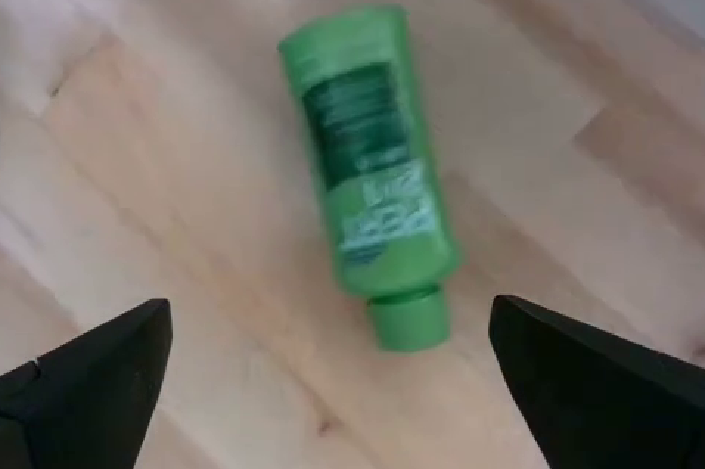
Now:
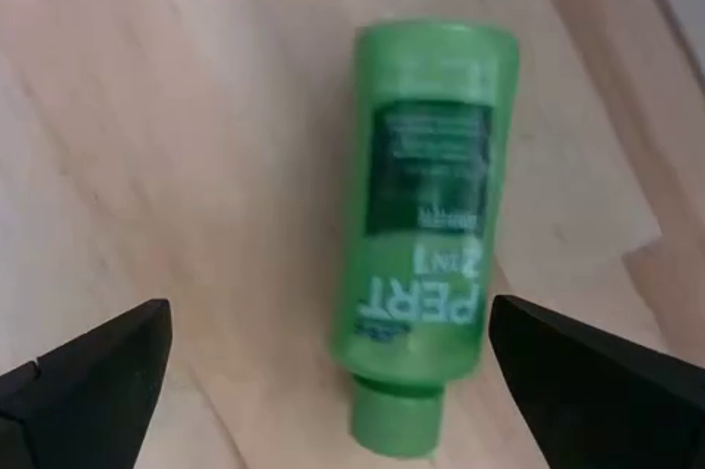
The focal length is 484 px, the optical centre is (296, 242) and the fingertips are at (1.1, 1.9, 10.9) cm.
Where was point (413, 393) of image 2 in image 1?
[415, 295]
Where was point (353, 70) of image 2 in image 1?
[285, 74]
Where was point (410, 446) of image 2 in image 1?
[429, 338]
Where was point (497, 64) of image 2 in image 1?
[389, 29]
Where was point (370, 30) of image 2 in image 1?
[285, 42]
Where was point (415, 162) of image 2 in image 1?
[342, 125]
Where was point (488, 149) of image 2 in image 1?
[394, 95]
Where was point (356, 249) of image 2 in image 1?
[326, 203]
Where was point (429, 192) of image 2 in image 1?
[358, 143]
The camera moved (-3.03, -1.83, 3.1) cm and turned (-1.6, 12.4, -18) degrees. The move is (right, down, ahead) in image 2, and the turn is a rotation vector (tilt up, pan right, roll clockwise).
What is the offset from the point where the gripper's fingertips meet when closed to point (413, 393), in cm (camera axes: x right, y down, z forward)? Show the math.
In image 1: (415, 295)
Lens distortion: small
Without the rotation = (415, 295) rotated by (1.6, -12.4, 18) degrees = (290, 297)
Parallax in x = 290 - 413 = -123 px
Pixels from centre = 290 - 296 = -6 px
Depth = (focal length · move right - pixels from centre · move ahead) / parallax = (484 · (-3.03) - (-6) · 3.1) / (-123) = (-1466.52 - (-18.6)) / (-123) = -1447.92 / (-123) = 11.8 cm
Right of the camera = (x - centre x) · depth / focal length = (413 - 296) · 11.8 / 484 = 2.9 cm
Down from the camera = (y - centre y) · depth / focal length = (393 - 242) · 11.8 / 484 = 3.7 cm
From the fingertips = (right, down, depth) - fingertips = (2.9, 3.7, 11.8) - (1.1, 1.9, 10.9) = (1.8, 1.8, 0.9) cm
Between the fingers? no
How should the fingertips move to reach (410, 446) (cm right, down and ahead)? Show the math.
In image 1: (429, 338)
Lens distortion: small
Without the rotation = (429, 338) rotated by (1.6, -12.4, 18) degrees = (290, 341)
Parallax in x = 290 - 410 = -120 px
Pixels from centre = 290 - 296 = -6 px
Depth = (focal length · move right - pixels from centre · move ahead) / parallax = (484 · (-3.03) - (-6) · 3.1) / (-120) = (-1466.52 - (-18.6)) / (-120) = -1447.92 / (-120) = 12.1 cm
Right of the camera = (x - centre x) · depth / focal length = (410 - 296) · 12.1 / 484 = 2.8 cm
Down from the camera = (y - centre y) · depth / focal length = (446 - 242) · 12.1 / 484 = 5.1 cm
From the fingertips = (right, down, depth) - fingertips = (2.8, 5.1, 12.1) - (1.1, 1.9, 10.9) = (1.7, 3.2, 1.2) cm
Between the fingers? no
